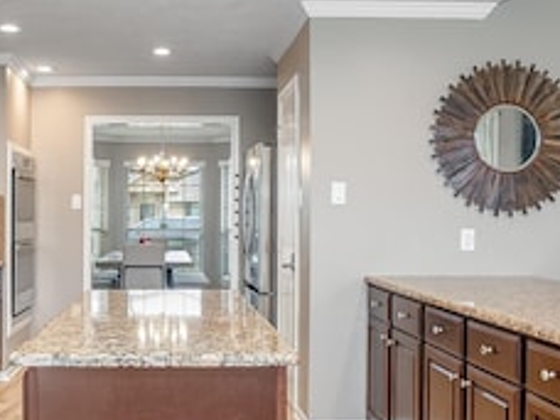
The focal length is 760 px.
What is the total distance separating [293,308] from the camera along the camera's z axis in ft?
15.8

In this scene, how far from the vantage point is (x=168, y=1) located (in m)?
3.98

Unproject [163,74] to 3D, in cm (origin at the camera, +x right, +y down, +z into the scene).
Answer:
(-96, -108, 607)

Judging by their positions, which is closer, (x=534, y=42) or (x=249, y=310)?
(x=249, y=310)

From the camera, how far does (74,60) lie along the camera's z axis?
5.39 metres

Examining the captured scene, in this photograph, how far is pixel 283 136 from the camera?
5225 millimetres

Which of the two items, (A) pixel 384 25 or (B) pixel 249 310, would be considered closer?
(B) pixel 249 310

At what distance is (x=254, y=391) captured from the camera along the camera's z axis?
69.3 inches

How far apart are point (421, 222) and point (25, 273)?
114 inches

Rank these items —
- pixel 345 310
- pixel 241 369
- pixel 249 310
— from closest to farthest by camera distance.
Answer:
pixel 241 369, pixel 249 310, pixel 345 310

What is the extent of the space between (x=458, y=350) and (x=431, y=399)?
1.21 ft

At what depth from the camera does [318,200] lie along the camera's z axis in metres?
4.22

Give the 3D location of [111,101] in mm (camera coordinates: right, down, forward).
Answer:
(-1407, -892, 6165)

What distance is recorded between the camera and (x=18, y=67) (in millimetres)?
5431

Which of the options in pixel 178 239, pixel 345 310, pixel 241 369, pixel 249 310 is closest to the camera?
pixel 241 369

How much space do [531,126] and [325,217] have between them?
1197mm

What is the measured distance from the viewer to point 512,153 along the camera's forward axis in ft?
14.3

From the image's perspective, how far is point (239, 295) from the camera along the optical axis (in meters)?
2.85

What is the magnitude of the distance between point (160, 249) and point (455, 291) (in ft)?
13.7

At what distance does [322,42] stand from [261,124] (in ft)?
7.35

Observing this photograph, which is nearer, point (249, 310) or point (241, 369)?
point (241, 369)

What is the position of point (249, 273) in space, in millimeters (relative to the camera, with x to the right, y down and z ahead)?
(-302, 562, 6704)

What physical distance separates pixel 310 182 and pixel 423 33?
1006 mm
